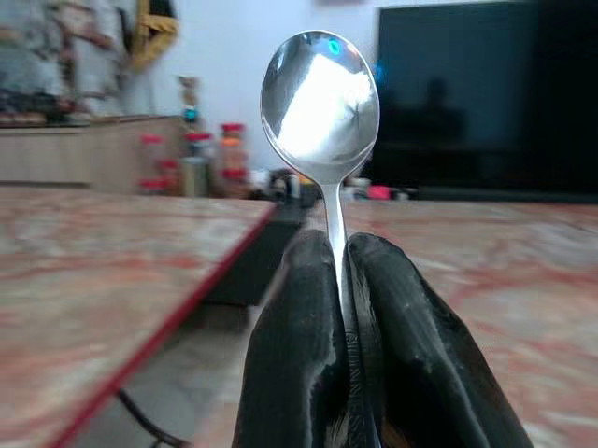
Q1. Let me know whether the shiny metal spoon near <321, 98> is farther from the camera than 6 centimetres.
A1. Yes.

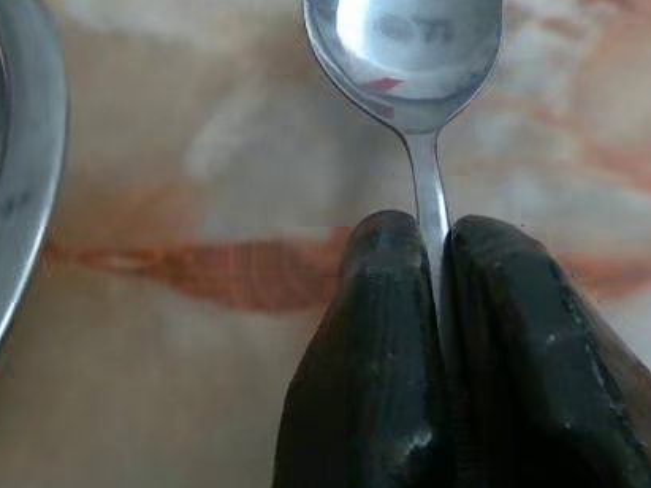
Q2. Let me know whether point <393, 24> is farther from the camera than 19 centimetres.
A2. No.

